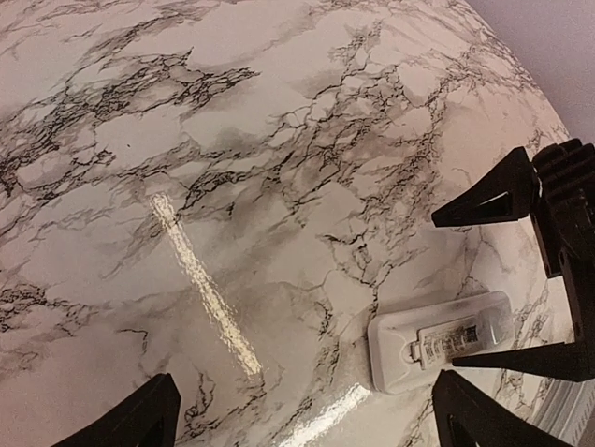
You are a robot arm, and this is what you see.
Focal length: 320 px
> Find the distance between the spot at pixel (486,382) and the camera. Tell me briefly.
About 0.195 metres from the camera.
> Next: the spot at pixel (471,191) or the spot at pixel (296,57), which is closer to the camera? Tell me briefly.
That would be the spot at pixel (471,191).
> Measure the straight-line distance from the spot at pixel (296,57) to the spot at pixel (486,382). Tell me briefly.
Roughly 0.305 metres in a straight line.
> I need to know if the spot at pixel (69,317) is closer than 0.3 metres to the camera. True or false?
true
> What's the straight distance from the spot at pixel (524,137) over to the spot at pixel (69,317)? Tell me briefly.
Best guess: 0.496 metres.
